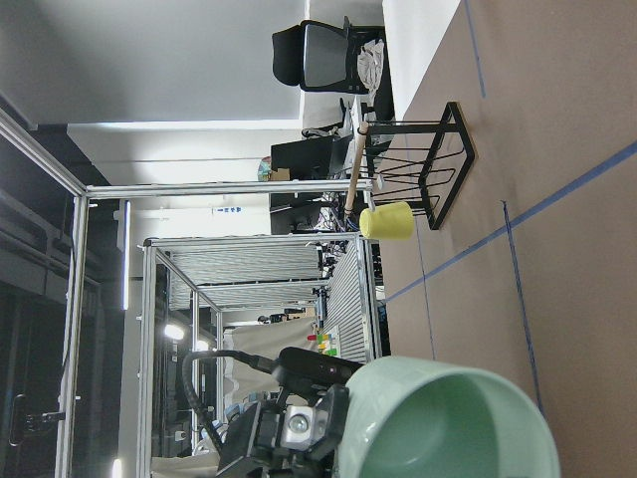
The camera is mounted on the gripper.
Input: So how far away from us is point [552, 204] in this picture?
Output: 54 cm
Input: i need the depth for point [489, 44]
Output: 68 cm
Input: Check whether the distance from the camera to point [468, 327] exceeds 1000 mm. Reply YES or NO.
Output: NO
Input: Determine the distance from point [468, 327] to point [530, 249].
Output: 25 cm
